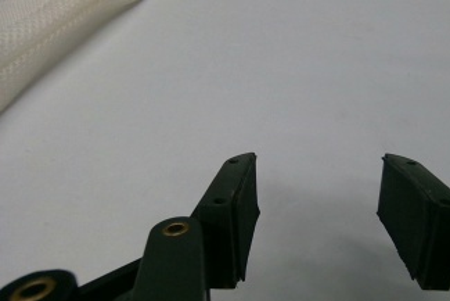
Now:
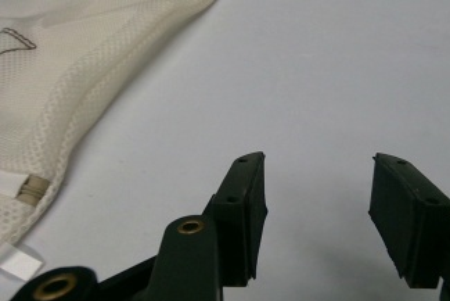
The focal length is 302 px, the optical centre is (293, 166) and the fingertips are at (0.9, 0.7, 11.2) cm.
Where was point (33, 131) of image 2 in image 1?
out of view
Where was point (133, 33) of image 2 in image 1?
[50, 18]
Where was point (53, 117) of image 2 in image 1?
out of view
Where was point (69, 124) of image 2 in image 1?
out of view
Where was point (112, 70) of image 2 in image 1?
[23, 55]
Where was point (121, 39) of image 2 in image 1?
[34, 23]
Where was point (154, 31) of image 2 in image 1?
[76, 17]
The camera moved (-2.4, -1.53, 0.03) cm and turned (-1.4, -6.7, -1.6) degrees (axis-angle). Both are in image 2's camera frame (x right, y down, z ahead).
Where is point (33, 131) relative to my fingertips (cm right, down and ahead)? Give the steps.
In image 1: out of view, so can't triangulate
Estimated depth ~ 19.9 cm
Right of the camera ~ -17.3 cm
Down from the camera ~ -2.3 cm
From the fingertips = (right, down, depth) - fingertips = (-17.3, -2.3, 19.9) - (0.9, 0.7, 11.2) = (-18.2, -3.0, 8.7) cm
Between the fingers? no
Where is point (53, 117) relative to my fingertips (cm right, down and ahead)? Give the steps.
In image 1: out of view, so can't triangulate
Estimated depth ~ 20.0 cm
Right of the camera ~ -16.1 cm
Down from the camera ~ -3.3 cm
From the fingertips = (right, down, depth) - fingertips = (-16.1, -3.3, 20.0) - (0.9, 0.7, 11.2) = (-17.0, -4.0, 8.8) cm
Between the fingers? no
